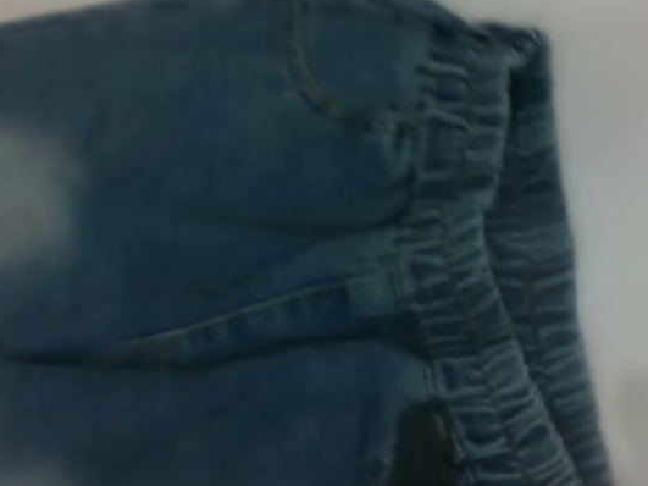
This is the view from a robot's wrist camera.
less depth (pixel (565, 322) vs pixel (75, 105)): Pixel (565, 322).
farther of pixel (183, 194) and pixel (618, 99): Pixel (183, 194).
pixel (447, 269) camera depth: 13.1 inches.
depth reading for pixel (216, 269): 15.6 inches.
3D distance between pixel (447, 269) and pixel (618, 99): 4.2 inches.
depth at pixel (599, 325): 12.4 inches.
